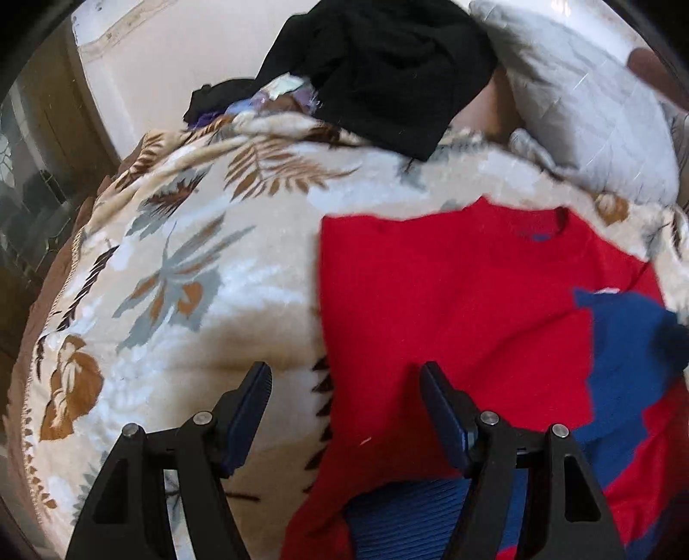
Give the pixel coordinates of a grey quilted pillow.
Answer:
(581, 108)

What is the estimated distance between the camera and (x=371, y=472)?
0.326ft

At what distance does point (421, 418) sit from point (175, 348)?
0.152 m

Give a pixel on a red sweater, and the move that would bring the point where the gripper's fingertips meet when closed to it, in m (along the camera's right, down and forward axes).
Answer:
[452, 302], offset (0.069, -0.032, 0.025)

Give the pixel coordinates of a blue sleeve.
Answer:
(625,345)

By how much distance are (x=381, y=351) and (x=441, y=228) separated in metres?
0.125

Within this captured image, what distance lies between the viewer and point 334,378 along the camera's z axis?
0.133 meters

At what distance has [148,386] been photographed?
13.6 centimetres

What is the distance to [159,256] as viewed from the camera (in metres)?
0.223

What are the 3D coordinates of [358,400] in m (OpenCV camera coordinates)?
(0.007, 0.049, 0.118)

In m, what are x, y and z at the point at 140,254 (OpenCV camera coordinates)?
(-0.234, -0.049, 0.236)

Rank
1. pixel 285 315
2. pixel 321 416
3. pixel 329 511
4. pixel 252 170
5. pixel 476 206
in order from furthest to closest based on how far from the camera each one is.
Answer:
1. pixel 252 170
2. pixel 476 206
3. pixel 285 315
4. pixel 321 416
5. pixel 329 511

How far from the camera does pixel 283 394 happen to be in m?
0.143

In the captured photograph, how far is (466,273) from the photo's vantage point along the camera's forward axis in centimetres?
17.1

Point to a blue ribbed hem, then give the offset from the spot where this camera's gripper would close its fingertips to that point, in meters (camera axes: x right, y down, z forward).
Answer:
(401, 517), offset (0.028, 0.070, -0.039)

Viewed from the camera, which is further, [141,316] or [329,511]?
[141,316]

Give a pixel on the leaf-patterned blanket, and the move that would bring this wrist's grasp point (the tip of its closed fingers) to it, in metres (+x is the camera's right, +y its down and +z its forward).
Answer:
(194, 280), offset (-0.122, -0.048, 0.061)

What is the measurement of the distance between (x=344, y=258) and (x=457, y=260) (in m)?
0.084

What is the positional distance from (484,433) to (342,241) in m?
0.141

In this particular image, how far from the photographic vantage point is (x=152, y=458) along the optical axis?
2.17 inches

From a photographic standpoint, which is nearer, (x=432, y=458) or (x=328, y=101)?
(x=432, y=458)

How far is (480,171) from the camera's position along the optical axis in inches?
10.62
